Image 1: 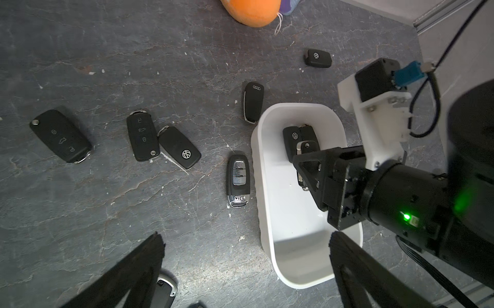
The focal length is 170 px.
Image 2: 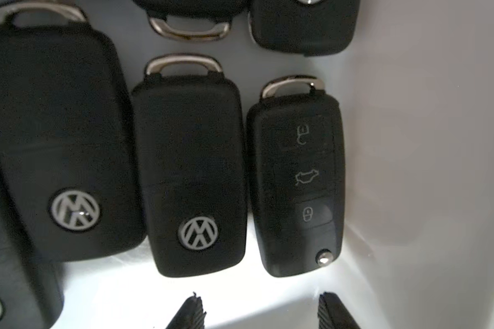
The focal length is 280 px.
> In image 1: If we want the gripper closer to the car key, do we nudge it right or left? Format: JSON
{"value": "left"}
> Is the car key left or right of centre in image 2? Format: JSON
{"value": "left"}
